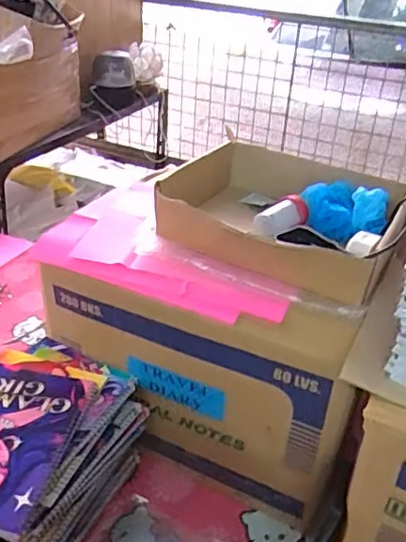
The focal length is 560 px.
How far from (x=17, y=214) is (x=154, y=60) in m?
0.698

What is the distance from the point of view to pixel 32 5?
3.973 feet

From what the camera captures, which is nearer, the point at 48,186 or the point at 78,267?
the point at 78,267

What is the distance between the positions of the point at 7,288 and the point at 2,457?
60.4 cm

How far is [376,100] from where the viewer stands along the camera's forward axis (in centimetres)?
166.3

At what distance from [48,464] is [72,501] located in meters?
0.075

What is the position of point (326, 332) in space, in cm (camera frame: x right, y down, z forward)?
(12.7, 6.4, 58.1)

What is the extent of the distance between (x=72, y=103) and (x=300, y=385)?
1.212 metres

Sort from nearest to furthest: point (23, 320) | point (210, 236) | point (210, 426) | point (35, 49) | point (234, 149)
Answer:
1. point (210, 236)
2. point (210, 426)
3. point (234, 149)
4. point (23, 320)
5. point (35, 49)

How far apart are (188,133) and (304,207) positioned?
1.342m

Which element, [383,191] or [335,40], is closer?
[383,191]

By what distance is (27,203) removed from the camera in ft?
4.918

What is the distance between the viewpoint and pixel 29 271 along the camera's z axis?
3.884 ft

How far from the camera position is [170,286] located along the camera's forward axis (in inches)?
25.24

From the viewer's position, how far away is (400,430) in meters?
0.490

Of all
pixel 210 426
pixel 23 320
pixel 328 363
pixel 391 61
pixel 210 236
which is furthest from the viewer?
pixel 391 61

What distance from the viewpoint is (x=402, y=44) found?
5.177 ft

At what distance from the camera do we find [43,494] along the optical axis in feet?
1.848

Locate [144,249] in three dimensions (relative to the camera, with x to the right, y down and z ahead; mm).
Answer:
(-71, -26, 674)

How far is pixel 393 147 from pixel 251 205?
3.538 feet

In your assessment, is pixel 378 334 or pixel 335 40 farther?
pixel 335 40

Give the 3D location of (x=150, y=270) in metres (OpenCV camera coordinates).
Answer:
(-0.062, -0.001, 0.661)

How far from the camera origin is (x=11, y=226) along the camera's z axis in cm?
145.1
